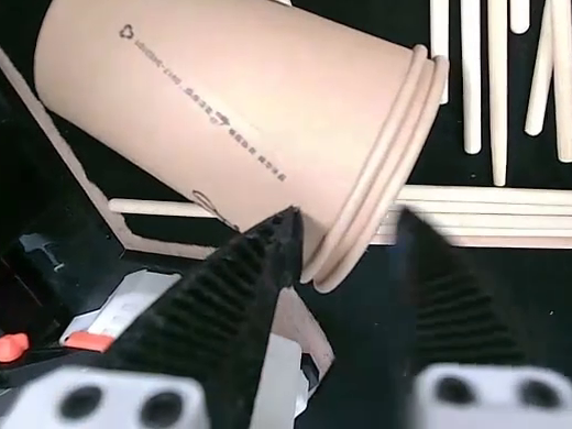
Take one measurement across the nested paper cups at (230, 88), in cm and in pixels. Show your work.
Physical span ≈ 6.3 cm
Opposite edges: (179, 192), (274, 1)
Apparent span = √((274 - 179)² + (192 - 1)²) = 213 px
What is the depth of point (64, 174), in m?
0.194
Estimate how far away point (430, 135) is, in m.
0.179
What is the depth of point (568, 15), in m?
0.156
